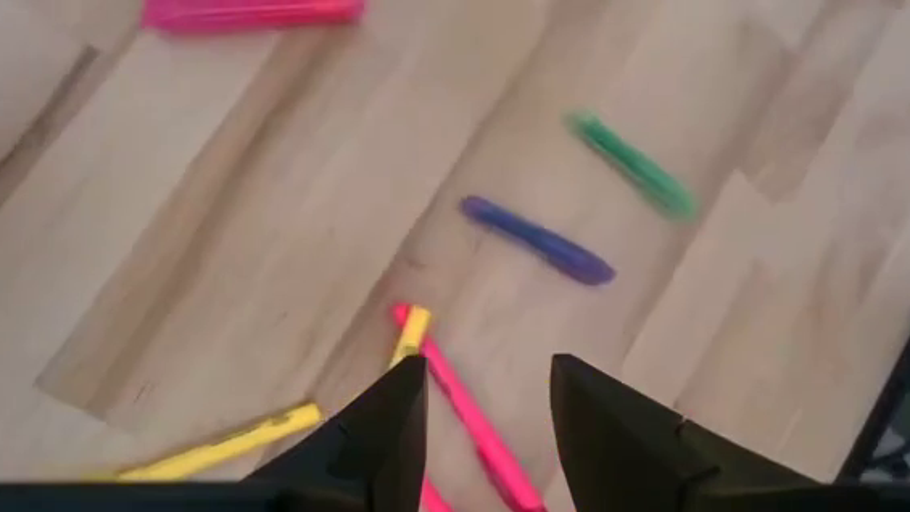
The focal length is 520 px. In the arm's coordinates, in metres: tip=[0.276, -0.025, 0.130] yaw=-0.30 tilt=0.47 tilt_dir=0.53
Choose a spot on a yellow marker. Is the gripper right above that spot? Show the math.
Yellow marker: pixel (277, 425)
Spot straight below the gripper: (371, 329)
Offset right in the image ≈ -0.042 m
Offset up in the image ≈ -0.040 m
Image right, in the arm's axes = (cos(yaw), sin(yaw)) = (cos(-0.30), sin(-0.30)) = (0.955, -0.296)
Image up, in the arm's axes = (-sin(yaw), cos(yaw)) = (0.296, 0.955)
Move = offset right * image right + offset up * image up = -0.042 * (0.955, -0.296) + (-0.040) * (0.296, 0.955) = (-0.052, -0.026) m
Target = tip + move = (0.276, -0.025) + (-0.052, -0.026) = (0.224, -0.051) m
Length of the move = sqrt((-0.052)^2 + (-0.026)^2) = 0.058 m
Lined up (within 0.02 m)? 0.058 >= 0.02, so no
